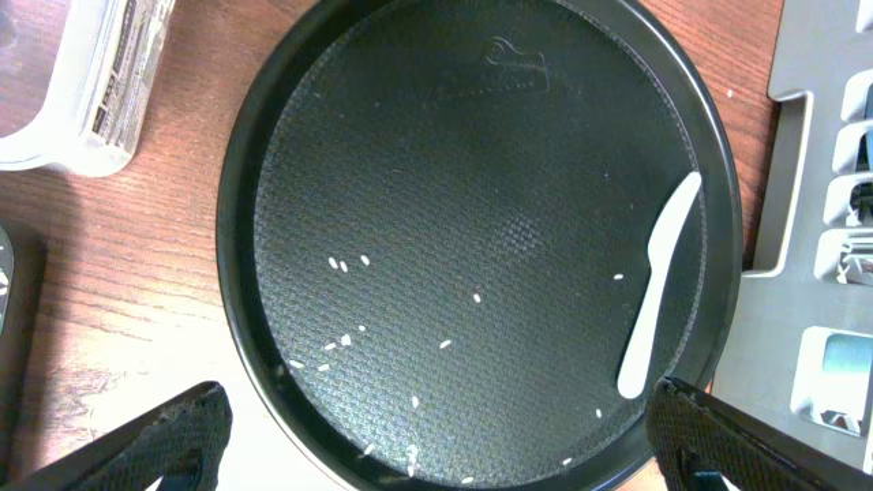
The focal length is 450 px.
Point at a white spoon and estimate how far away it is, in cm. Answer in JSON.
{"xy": [674, 213], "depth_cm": 33.0}
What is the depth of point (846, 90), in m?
0.318
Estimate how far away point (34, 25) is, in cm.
20.6
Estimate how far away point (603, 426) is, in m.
0.313
